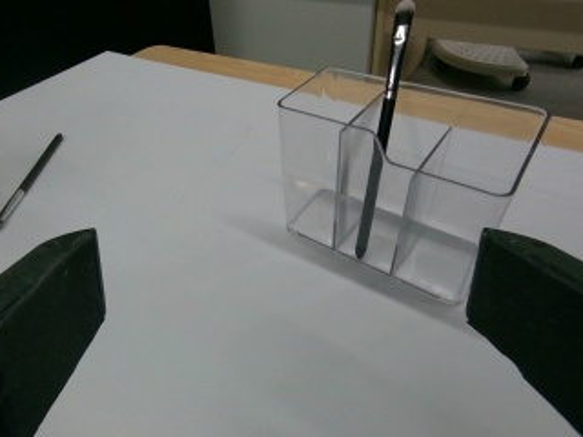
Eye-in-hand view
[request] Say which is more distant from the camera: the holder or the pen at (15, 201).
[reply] pen
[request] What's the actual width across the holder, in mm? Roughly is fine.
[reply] 124
